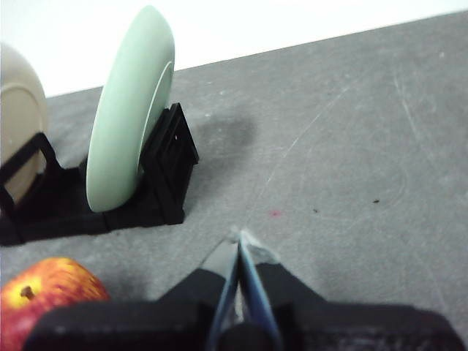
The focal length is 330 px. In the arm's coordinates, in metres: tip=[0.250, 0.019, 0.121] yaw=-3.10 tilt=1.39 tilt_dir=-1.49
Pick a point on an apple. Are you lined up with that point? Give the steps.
Apple: at (47, 296)
Going straight down, the gripper lands: below the picture
Offset right in the picture ≈ -0.128 m
Offset up in the picture ≈ 0.031 m
Picture right, in the arm's axes = (cos(yaw), sin(yaw)) = (cos(-3.10), sin(-3.10)) = (-0.999, -0.042)
Picture up, in the arm's axes = (-sin(yaw), cos(yaw)) = (0.042, -0.999)
Move = offset right × picture right + offset up × picture up = -0.128 × (-0.999, -0.042) + 0.031 × (0.042, -0.999) = (0.129, -0.026) m
Goal = tip + move = (0.250, 0.019) + (0.129, -0.026) = (0.379, -0.007) m
Length of the move = √(0.129² + (-0.026)²) = 0.132 m
Lined up (within 0.02 m)? 0.132 ≥ 0.02, so no
